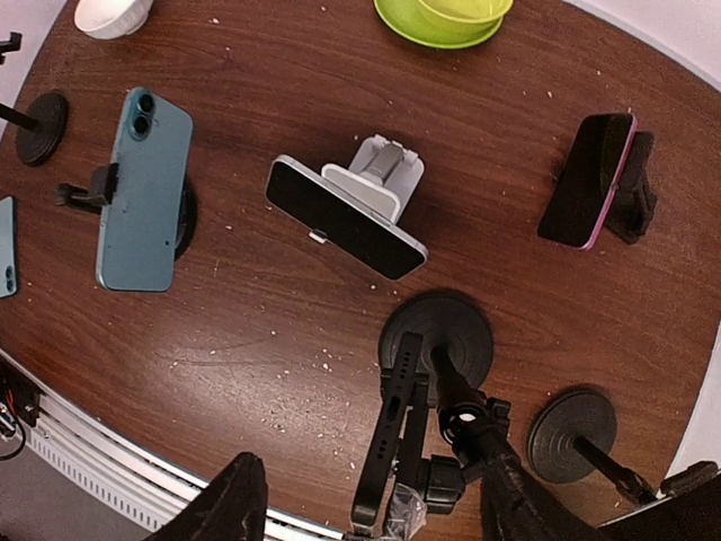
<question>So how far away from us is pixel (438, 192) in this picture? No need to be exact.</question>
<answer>It's about 37 cm away.</answer>
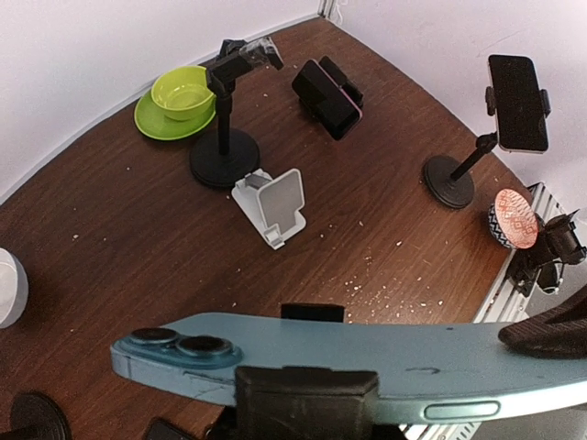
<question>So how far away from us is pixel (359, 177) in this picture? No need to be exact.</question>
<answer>It's about 50 cm away.</answer>
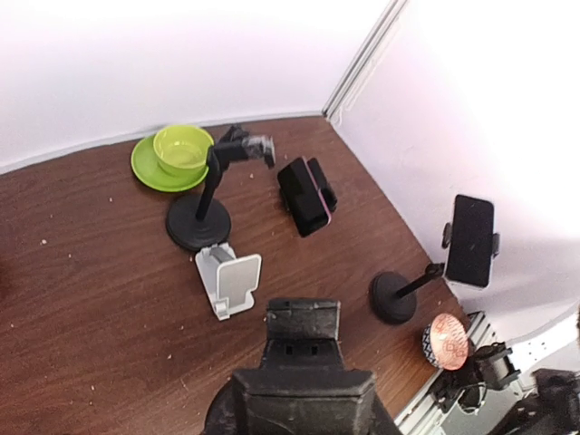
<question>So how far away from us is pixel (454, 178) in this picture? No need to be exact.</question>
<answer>It's about 67 cm away.</answer>
